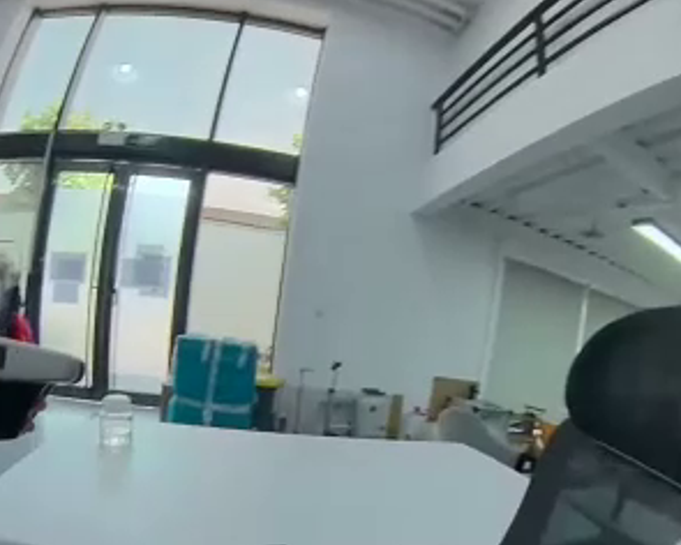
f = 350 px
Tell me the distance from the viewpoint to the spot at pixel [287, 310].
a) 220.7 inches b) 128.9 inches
b
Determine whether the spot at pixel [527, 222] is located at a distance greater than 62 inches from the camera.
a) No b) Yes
b
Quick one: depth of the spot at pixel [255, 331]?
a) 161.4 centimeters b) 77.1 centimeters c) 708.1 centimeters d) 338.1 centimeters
d
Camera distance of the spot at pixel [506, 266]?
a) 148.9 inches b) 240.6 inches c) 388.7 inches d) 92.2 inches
a
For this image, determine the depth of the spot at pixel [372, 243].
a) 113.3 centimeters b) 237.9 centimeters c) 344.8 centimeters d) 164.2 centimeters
c
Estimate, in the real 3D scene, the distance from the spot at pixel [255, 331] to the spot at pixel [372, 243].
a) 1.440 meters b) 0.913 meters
a
